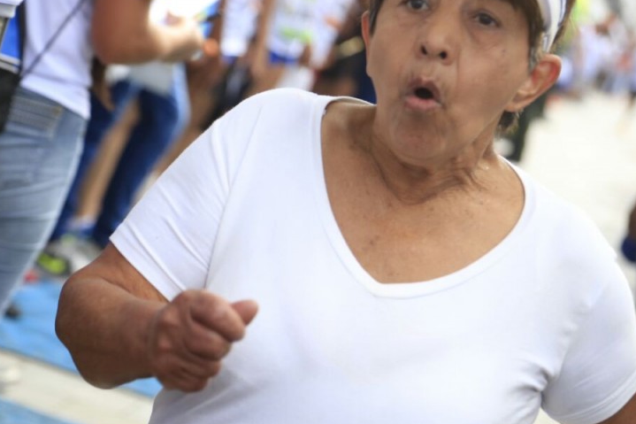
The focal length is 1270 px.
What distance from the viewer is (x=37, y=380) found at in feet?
15.0

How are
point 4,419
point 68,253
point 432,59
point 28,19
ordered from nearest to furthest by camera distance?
point 432,59
point 28,19
point 4,419
point 68,253

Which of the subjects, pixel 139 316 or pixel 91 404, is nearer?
pixel 139 316

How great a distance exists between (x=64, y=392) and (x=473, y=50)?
3011 millimetres

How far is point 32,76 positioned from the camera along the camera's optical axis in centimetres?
303

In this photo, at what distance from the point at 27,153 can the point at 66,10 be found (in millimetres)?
350

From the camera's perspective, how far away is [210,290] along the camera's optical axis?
1840mm

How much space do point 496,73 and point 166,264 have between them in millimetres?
567

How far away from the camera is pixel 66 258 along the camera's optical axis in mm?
5698

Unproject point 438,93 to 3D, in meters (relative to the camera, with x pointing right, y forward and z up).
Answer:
(0.17, 1.84, 0.17)

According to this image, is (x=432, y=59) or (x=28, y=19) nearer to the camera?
(x=432, y=59)

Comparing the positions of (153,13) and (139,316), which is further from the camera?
(153,13)

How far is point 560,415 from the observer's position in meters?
2.07

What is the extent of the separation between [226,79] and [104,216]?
1.58 m

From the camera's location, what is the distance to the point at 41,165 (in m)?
3.05

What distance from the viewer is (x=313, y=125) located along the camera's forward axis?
1985 mm

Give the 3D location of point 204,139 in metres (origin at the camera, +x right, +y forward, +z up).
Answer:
(-0.17, 1.92, 0.11)

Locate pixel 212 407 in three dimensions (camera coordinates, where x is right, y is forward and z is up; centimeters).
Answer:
(-15, 183, -28)

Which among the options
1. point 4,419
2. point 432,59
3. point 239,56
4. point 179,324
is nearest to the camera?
point 179,324

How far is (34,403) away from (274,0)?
139 inches

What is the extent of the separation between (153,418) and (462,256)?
20.7 inches

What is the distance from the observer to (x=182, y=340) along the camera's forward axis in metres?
1.53

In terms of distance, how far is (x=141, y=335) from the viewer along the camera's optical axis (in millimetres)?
1657
